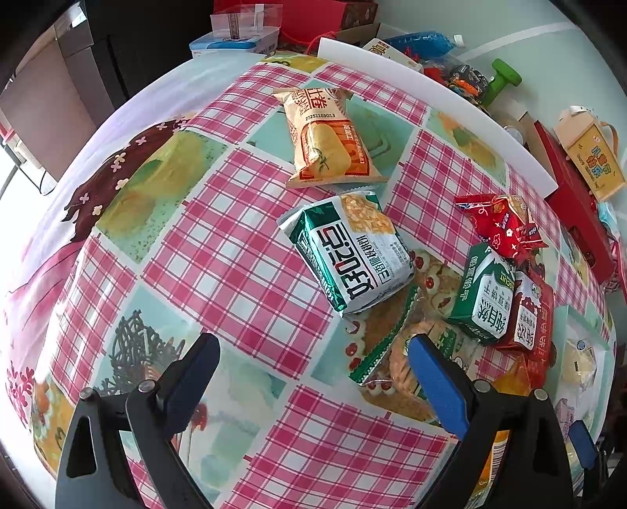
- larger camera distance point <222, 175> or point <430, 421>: point <222, 175>
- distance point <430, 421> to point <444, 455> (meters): 0.04
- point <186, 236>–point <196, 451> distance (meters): 0.14
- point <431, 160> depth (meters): 0.19
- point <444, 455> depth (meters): 0.12
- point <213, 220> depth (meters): 0.15
